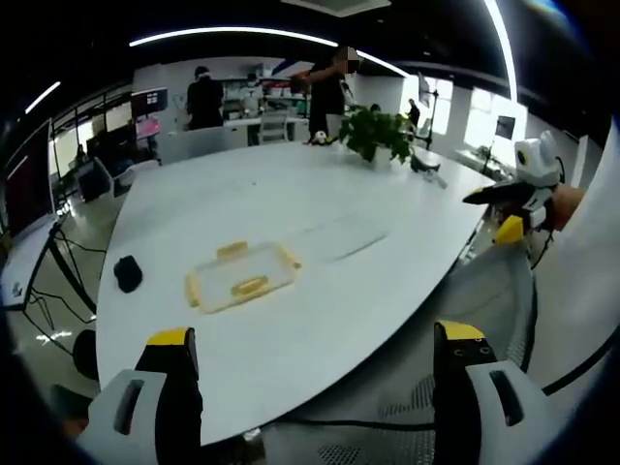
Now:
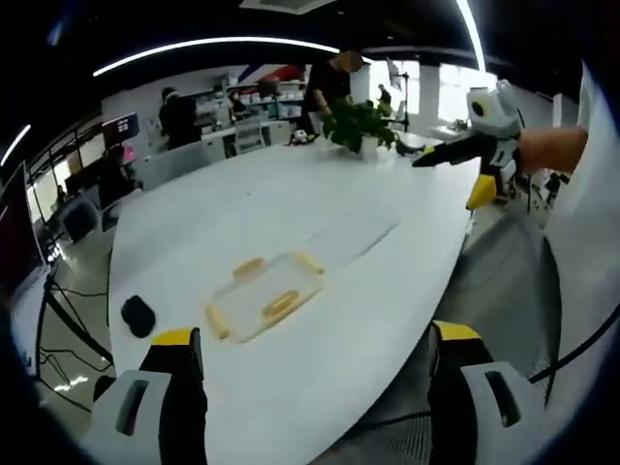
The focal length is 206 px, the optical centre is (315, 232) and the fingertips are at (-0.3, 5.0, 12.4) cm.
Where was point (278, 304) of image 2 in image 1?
[246, 286]
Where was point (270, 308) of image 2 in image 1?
[238, 288]
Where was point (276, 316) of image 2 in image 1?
[245, 296]
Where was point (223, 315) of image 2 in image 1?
[199, 288]
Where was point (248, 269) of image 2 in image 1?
[231, 251]
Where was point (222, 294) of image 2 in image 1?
[202, 269]
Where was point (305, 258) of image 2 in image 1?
[284, 250]
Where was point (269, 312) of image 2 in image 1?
[238, 291]
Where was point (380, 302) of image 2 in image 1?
[347, 304]
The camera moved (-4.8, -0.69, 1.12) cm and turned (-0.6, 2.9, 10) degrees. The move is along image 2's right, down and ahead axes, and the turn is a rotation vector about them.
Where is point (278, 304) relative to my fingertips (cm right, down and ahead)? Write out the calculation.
In image 1: (246, 286)
Lens distortion: small
Corrected for the turn = (246, 286) rotated by (0.6, -2.9, -10) degrees = (245, 297)
Parallax in x = 245 - 278 = -33 px
Pixels from centre = 245 - 315 = -70 px
Depth = (focal length * move right - pixels from centre * move ahead) / parallax = (206 * (-4.8) - (-70) * 1.12) / (-33) = (-988.8 - (-78.4)) / (-33) = -910.4 / (-33) = 27.6 cm
Right of the camera ~ -5.2 cm
Down from the camera ~ 10.1 cm
From the fingertips = (right, down, depth) - fingertips = (-5.2, 10.1, 27.6) - (-0.3, 5.0, 12.4) = (-4.9, 5.1, 15.2) cm
Would closing now pinch that exact spot? no
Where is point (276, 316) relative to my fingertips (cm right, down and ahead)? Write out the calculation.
In image 1: (245, 296)
Lens distortion: too large to triangulate
Depth ~ 27.1 cm
Right of the camera ~ -5.5 cm
Down from the camera ~ 11.8 cm
From the fingertips = (right, down, depth) - fingertips = (-5.5, 11.8, 27.1) - (-0.3, 5.0, 12.4) = (-5.2, 6.8, 14.7) cm
Would closing now pinch that exact spot? no
